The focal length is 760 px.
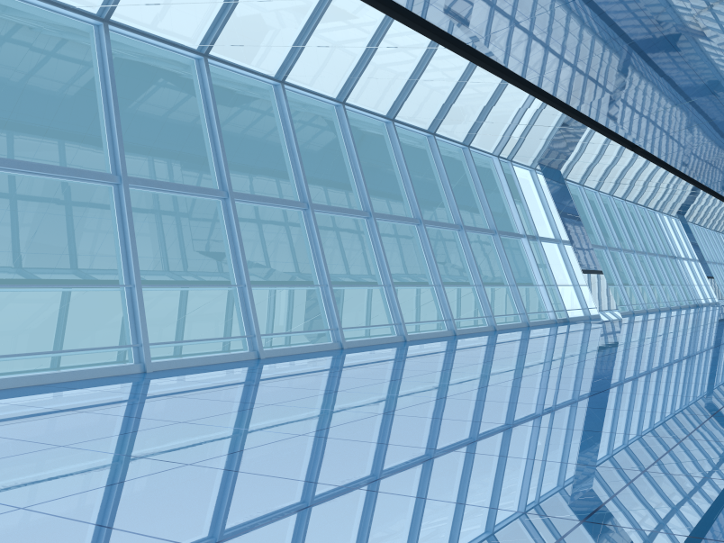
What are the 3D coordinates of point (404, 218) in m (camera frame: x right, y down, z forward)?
(0.87, -1.07, 15.89)

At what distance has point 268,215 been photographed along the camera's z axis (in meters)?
45.5

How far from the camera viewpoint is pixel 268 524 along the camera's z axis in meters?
3.26

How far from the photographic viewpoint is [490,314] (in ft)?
58.4

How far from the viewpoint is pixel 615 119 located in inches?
516

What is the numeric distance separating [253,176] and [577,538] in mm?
44714

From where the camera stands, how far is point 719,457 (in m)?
4.37

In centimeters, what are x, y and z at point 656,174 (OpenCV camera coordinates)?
(771, -250, 2020)

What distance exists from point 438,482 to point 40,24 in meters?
59.0

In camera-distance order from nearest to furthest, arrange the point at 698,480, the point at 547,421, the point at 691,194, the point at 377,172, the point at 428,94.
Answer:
1. the point at 698,480
2. the point at 547,421
3. the point at 428,94
4. the point at 691,194
5. the point at 377,172

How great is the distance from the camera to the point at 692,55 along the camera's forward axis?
411 inches

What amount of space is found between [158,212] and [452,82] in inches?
1655

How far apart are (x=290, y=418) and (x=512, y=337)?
9.86 m

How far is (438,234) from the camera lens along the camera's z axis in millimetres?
39207

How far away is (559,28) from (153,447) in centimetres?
636

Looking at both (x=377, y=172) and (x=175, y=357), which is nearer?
(x=377, y=172)

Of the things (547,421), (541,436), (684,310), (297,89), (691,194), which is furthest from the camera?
(684,310)

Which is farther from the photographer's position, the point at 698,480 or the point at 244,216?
the point at 244,216

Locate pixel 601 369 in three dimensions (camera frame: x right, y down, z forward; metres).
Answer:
(2.57, 0.98, 8.91)

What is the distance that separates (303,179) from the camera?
42.9ft

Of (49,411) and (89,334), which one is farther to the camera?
(89,334)

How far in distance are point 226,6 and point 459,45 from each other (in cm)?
288

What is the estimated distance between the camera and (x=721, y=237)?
5451cm
